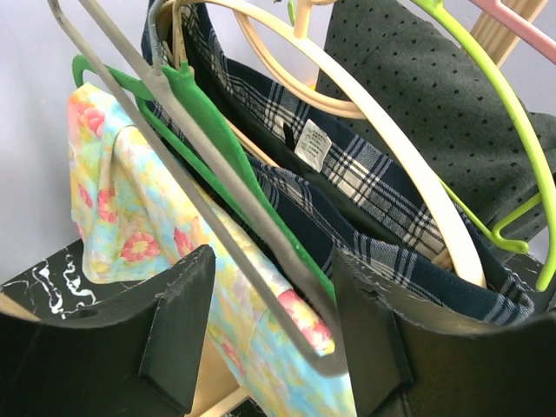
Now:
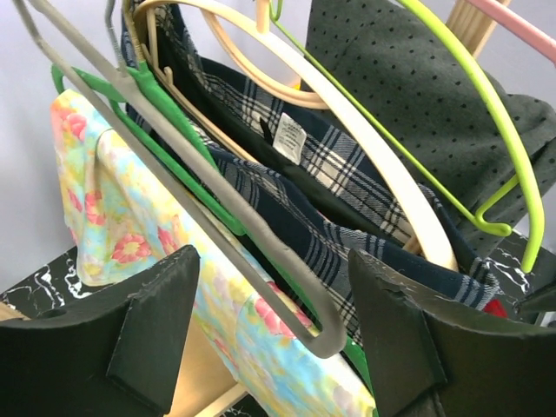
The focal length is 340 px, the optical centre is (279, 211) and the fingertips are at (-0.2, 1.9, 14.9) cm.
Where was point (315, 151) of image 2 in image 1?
[338, 159]
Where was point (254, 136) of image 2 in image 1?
[276, 141]
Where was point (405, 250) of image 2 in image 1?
[436, 265]
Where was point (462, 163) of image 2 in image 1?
[480, 178]
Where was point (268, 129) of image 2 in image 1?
[292, 134]
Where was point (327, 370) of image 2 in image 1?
[348, 383]
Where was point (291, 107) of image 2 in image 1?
[318, 114]
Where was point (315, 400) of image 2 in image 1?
[334, 412]
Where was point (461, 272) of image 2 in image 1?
[491, 290]
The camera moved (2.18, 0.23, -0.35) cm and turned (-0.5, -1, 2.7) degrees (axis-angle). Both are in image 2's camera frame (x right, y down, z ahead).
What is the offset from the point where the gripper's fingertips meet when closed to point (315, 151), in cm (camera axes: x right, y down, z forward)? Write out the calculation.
Same point in image 1: (338, 159)
Lens distortion: small
Corrected for the turn = (338, 159) rotated by (0.5, 1, -2.7) degrees = (342, 153)
Shift in x = 342 − 315 = 27 px
Pixels from centre = 342 − 279 = 63 px
Depth = (focal length × move right − pixels from centre × move ahead) ÷ shift = (340 × 2.18 − 63 × (-0.35)) ÷ 27 = (741.2 − (-22.05)) ÷ 27 = 763.25 ÷ 27 = 28.3 cm
Right of the camera = (x − centre x) × depth ÷ focal length = (315 − 279) × 28.3 ÷ 340 = 3.0 cm
Down from the camera = (y − centre y) × depth ÷ focal length = (151 − 211) × 28.3 ÷ 340 = -5.0 cm
From the fingertips = (right, down, depth) − fingertips = (3.0, -5.0, 28.3) − (-0.2, 1.9, 14.9) = (3.2, -6.9, 13.4) cm
Would closing now pinch that exact spot? no
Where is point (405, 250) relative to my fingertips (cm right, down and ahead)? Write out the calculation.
Same point in image 1: (436, 265)
Lens distortion: small
Corrected for the turn = (436, 265) rotated by (0.5, 1, -2.7) degrees = (445, 255)
Shift in x = 445 − 405 = 40 px
Pixels from centre = 445 − 279 = 166 px
Depth = (focal length × move right − pixels from centre × move ahead) ÷ shift = (340 × 2.18 − 166 × (-0.35)) ÷ 40 = (741.2 − (-58.1)) ÷ 40 = 799.3 ÷ 40 = 20.0 cm
Right of the camera = (x − centre x) × depth ÷ focal length = (405 − 279) × 20.0 ÷ 340 = 7.4 cm
Down from the camera = (y − centre y) × depth ÷ focal length = (250 − 211) × 20.0 ÷ 340 = 2.3 cm
From the fingertips = (right, down, depth) − fingertips = (7.4, 2.3, 20.0) − (-0.2, 1.9, 14.9) = (7.6, 0.4, 5.1) cm
Would closing now pinch that exact spot? no
